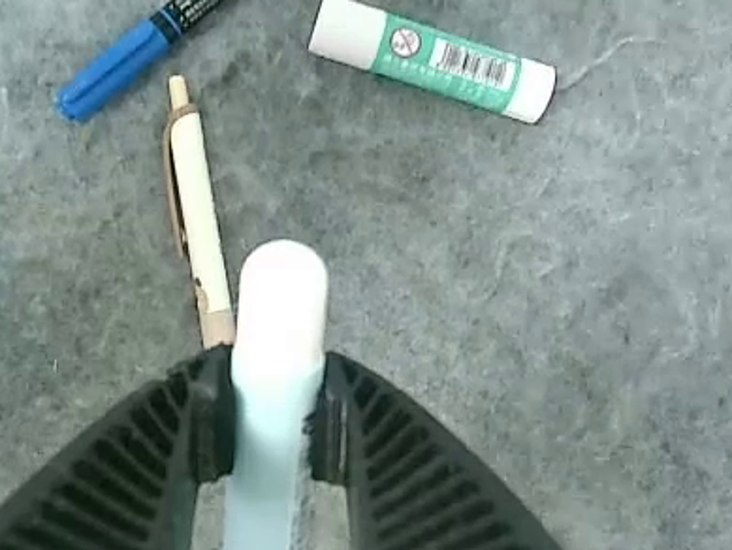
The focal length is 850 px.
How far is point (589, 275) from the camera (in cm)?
29.4
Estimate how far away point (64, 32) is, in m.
0.282
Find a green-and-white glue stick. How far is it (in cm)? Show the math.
Position in the image: (360, 36)
Endpoints: (317, 21), (549, 99)
Span in the image = √((549 - 317)² + (99 - 21)²) = 245 px
True span ≈ 8.0 cm
Distance = focal length × true span / span in the image = 850 × 8.0 / 245 = 27.8 cm
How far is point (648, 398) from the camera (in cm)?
29.4
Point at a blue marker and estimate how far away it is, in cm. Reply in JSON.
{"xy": [147, 42], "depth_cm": 27.3}
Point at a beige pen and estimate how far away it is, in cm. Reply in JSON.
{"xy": [189, 181], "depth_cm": 27.4}
